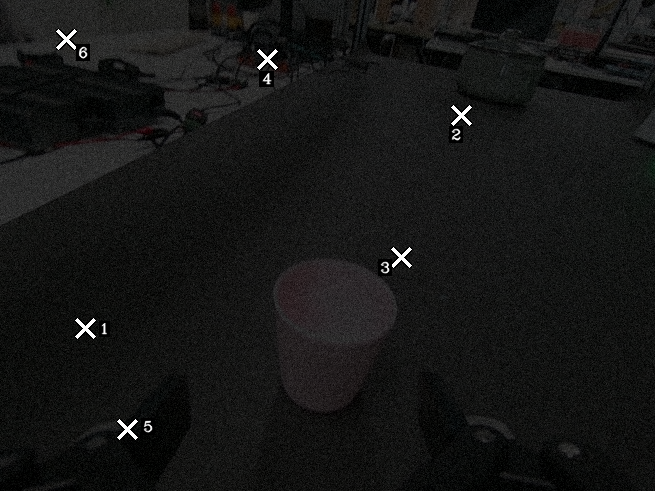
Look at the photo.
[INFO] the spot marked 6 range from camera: 104.4 cm
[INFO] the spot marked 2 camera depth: 101.3 cm
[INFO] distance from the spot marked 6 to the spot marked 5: 128.4 cm
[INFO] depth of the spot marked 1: 29.9 cm
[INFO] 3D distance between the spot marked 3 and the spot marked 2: 72.4 cm
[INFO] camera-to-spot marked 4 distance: 123.1 cm
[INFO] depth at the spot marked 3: 43.6 cm
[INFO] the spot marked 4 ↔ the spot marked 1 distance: 113.9 cm
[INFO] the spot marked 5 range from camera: 11.5 cm
